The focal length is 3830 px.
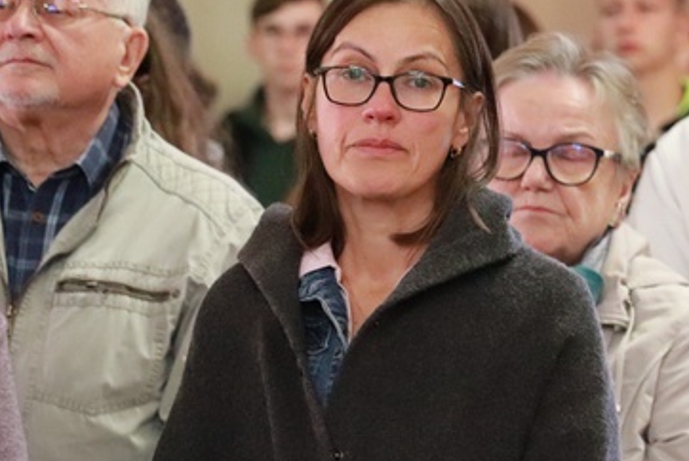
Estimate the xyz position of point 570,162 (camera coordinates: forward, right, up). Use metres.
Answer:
(4.92, 0.29, 0.09)

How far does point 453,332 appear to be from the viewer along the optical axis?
3.85 m

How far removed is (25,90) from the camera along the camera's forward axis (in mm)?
5137

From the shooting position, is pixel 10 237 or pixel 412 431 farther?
pixel 10 237

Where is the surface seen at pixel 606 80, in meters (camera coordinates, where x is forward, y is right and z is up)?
(5.05, 0.35, 0.20)

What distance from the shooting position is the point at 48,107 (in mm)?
5157

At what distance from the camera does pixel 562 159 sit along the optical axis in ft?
16.1

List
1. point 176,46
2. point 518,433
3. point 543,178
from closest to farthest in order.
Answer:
point 518,433
point 543,178
point 176,46

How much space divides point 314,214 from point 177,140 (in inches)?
75.2

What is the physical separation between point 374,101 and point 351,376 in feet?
0.99

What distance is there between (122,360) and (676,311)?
711 millimetres

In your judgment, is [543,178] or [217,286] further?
[543,178]

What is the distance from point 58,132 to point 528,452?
158 cm

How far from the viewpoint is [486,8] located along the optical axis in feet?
18.8

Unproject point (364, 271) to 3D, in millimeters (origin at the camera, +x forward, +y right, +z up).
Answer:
(4023, 21, -43)

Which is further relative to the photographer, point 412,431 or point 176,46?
point 176,46

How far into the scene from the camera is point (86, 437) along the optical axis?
15.9ft

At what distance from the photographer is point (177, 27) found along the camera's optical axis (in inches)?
260

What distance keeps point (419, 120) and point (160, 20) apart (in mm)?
2345

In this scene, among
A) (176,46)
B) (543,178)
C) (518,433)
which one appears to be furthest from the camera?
(176,46)

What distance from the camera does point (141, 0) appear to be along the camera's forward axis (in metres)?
5.47

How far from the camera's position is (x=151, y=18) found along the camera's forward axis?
19.5ft

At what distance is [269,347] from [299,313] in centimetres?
5
